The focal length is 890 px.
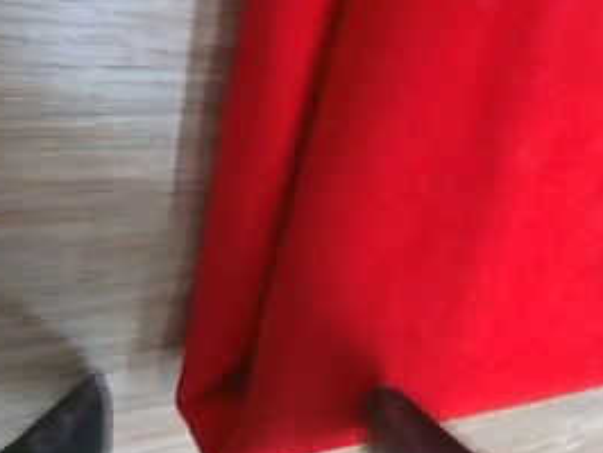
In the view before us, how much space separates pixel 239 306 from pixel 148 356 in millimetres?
21

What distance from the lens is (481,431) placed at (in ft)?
0.756

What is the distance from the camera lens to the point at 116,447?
158mm

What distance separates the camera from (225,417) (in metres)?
0.148

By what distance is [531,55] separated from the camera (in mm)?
143

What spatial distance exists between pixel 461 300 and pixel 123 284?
5.8cm

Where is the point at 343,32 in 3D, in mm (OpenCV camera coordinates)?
(6, -28, 131)

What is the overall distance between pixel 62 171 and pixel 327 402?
0.058 metres

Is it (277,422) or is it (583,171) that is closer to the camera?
(277,422)

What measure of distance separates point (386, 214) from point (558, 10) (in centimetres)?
4.2

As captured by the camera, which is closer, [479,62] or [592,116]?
[479,62]

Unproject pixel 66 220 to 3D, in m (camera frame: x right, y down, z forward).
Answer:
(-0.035, -0.001, 0.133)

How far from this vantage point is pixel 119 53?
126 mm

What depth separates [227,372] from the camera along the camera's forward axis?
0.149 meters

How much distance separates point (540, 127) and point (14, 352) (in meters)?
0.094

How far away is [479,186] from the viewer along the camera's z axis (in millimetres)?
149

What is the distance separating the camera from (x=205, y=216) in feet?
0.483

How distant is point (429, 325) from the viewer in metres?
0.155

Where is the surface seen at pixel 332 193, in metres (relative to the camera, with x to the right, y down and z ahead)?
(0.004, -0.005, 0.135)

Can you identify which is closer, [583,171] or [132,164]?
[132,164]

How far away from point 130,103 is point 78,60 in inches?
0.42
